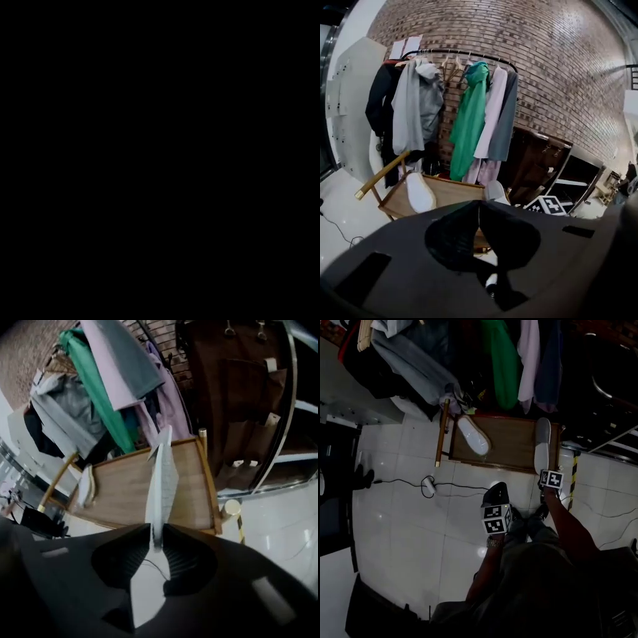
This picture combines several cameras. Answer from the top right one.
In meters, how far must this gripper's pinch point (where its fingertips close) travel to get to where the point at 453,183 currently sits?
0.47

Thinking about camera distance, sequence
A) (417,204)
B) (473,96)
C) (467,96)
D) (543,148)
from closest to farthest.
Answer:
1. (417,204)
2. (473,96)
3. (543,148)
4. (467,96)

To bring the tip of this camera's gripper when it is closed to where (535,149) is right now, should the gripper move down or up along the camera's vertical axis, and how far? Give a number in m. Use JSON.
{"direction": "up", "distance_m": 0.110}

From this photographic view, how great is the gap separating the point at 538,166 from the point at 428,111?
2.964 feet

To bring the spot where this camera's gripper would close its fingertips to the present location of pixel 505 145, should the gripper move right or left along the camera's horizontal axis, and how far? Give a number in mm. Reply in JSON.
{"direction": "right", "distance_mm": 138}

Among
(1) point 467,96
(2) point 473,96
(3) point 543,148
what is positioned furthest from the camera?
(1) point 467,96

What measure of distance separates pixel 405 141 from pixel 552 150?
94.1 centimetres

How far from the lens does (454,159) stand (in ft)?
1.92

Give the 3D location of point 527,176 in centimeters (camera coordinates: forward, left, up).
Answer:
(58.6, -32.7, -12.0)

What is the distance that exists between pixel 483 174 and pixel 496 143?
30.9 cm

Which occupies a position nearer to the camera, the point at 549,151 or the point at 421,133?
the point at 549,151

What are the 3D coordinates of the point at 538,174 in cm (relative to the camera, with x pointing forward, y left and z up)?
(55.3, -39.2, -10.5)

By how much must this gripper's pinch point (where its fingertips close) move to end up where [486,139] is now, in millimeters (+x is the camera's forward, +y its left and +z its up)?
(389, -32, 154)

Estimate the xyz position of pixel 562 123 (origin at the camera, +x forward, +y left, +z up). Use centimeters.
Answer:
(87.3, -101.0, 42.8)

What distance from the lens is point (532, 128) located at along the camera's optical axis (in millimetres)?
914

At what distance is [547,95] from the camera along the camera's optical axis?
749mm

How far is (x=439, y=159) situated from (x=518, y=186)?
86.7cm

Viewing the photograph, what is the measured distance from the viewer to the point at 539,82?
0.70 meters

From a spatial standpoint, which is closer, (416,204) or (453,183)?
(416,204)

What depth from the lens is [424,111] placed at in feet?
2.08

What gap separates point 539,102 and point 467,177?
3.387 ft

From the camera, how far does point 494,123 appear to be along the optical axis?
0.48m

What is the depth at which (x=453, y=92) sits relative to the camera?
76.3 centimetres

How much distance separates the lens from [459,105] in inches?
26.79

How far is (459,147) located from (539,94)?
38.19 inches

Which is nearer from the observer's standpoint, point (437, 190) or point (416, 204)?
point (416, 204)

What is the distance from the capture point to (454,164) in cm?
59.2
